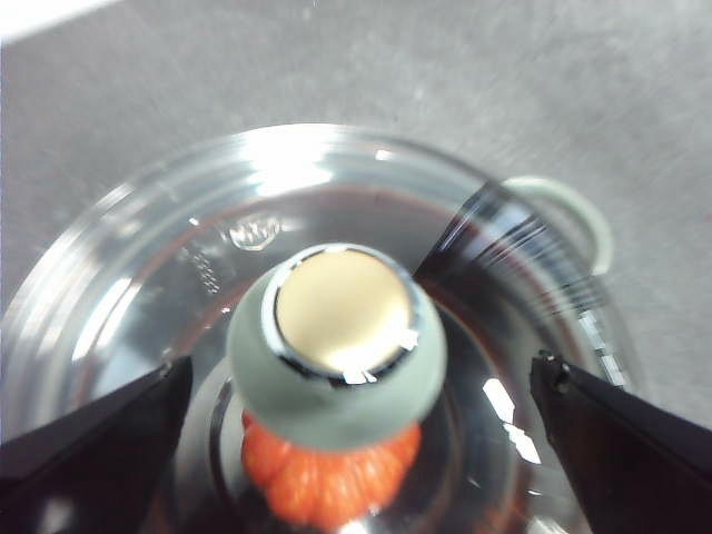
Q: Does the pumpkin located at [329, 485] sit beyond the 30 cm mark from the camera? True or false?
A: False.
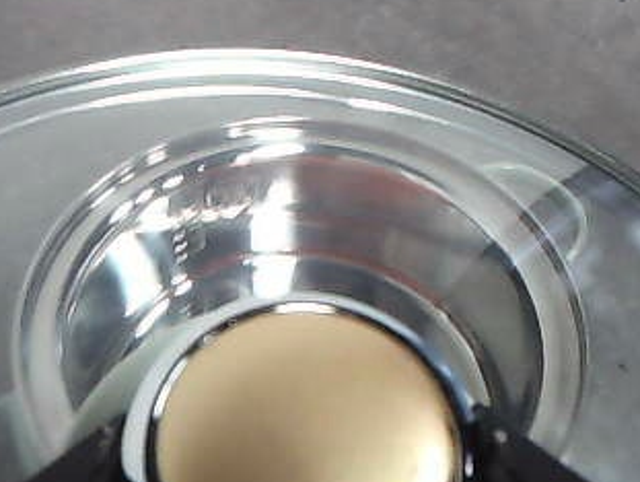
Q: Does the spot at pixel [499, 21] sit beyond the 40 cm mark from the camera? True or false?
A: True.
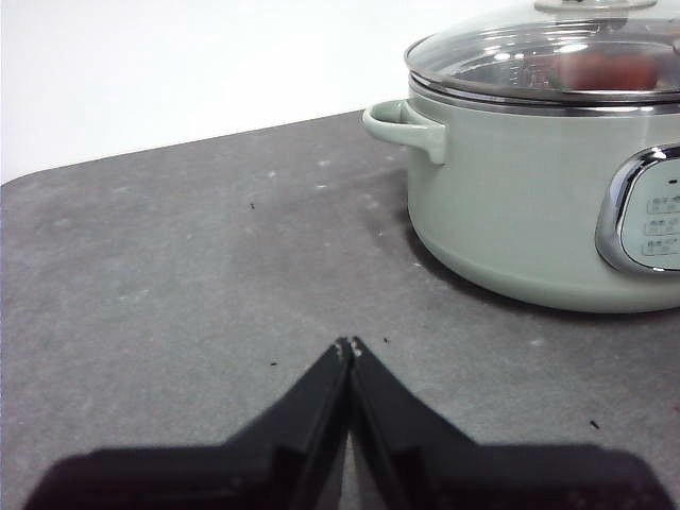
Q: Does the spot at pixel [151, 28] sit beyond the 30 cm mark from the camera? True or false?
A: True.
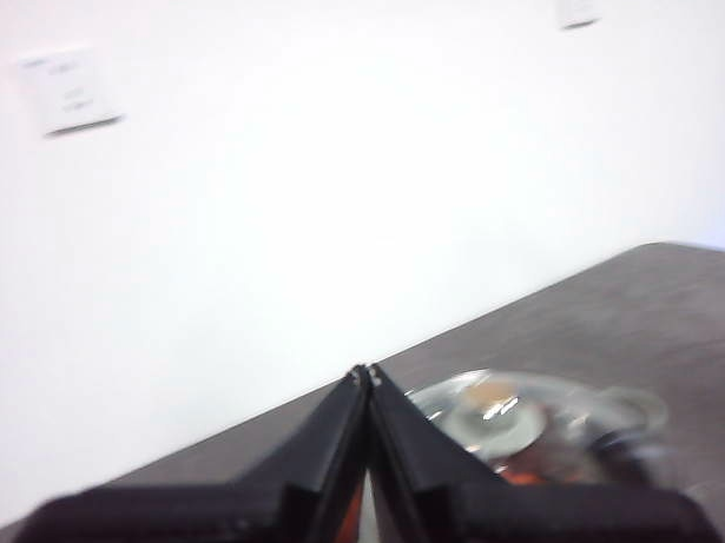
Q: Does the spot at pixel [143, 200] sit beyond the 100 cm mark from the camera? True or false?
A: False.
